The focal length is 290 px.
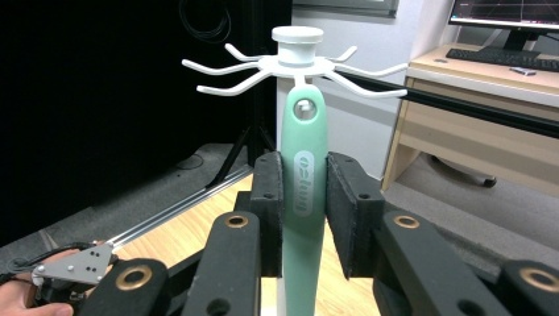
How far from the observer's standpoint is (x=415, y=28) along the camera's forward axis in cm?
121.8

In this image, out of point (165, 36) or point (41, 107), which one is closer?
point (41, 107)

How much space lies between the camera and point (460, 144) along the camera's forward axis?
1.32 m

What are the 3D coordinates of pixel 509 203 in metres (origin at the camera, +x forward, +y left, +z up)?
(1.618, -1.312, -0.261)

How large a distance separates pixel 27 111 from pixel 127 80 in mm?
407

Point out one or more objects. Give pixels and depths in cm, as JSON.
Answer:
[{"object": "spatula handle", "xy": [303, 191], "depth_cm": 10.7}, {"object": "keyboard", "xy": [520, 62], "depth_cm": 121.3}]

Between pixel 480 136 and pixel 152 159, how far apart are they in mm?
1678

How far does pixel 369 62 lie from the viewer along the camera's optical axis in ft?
4.66

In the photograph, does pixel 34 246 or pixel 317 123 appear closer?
pixel 317 123

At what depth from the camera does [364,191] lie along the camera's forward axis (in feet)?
0.26

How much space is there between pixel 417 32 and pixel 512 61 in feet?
1.41

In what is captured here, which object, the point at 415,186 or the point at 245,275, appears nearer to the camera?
the point at 245,275

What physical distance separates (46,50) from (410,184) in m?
1.92

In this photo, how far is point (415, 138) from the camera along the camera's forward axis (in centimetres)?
145.5

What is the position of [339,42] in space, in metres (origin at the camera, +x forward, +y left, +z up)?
(1.491, -0.315, 0.600)

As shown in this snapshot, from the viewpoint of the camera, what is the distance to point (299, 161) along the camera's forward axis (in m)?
0.10

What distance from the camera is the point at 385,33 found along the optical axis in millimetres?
1313

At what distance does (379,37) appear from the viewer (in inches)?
52.71
